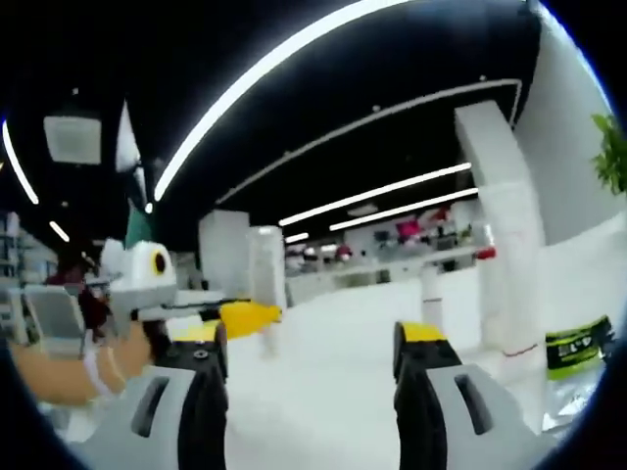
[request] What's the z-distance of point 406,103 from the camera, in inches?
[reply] Looks like 80.6in.
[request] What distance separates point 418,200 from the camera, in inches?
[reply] Looks like 178.4in.
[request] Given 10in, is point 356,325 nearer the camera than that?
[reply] No
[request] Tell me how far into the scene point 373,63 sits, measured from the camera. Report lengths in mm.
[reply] About 1657mm.
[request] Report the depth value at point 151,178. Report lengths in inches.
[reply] Around 31.7in.
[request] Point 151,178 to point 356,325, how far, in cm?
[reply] I get 111.2cm.
